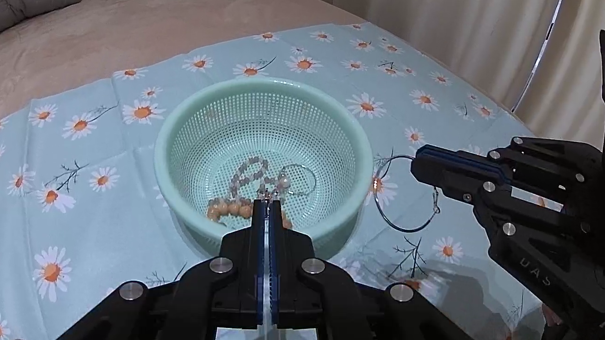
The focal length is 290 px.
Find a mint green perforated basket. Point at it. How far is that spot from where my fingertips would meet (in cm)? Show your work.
Where the fingertips would meet: at (262, 212), depth: about 13.1 cm
Mint green perforated basket: at (172, 156), depth: about 27.0 cm
Forward = object depth - fingertip depth = 27.0 - 13.1 = 13.9 cm
Right of the fingertips: about -8.8 cm
Down from the fingertips: about -1.6 cm
Straight-line distance = sqrt(forward^2 + right^2 + down^2) = sqrt(13.9^2 + (-8.8)^2 + (-1.6)^2) = 16.5 cm
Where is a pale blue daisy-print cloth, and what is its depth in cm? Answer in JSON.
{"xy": [46, 198], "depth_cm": 26.9}
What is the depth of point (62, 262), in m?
0.221
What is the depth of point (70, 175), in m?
0.299
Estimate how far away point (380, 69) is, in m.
0.528
